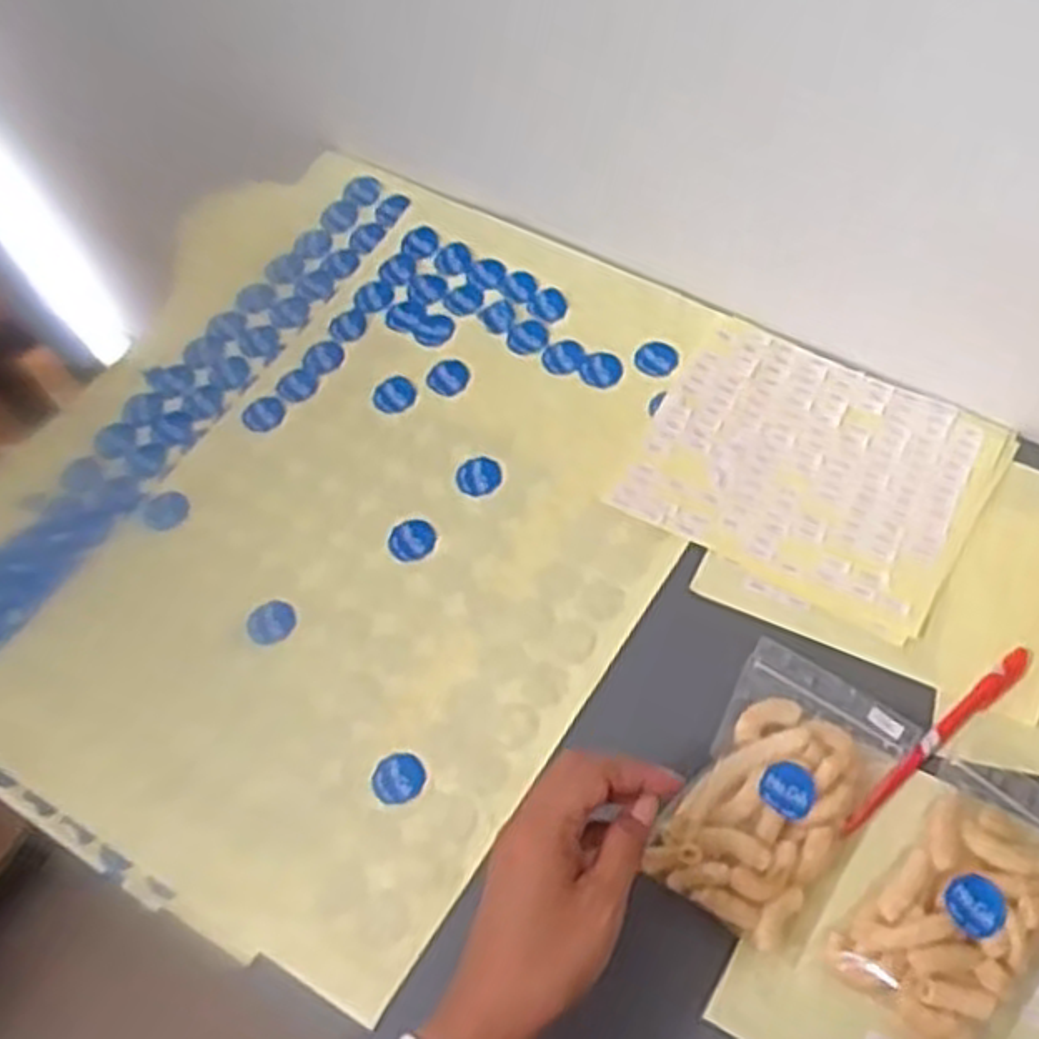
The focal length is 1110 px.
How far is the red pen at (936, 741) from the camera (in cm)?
59.1
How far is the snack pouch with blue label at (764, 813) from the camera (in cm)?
56.4
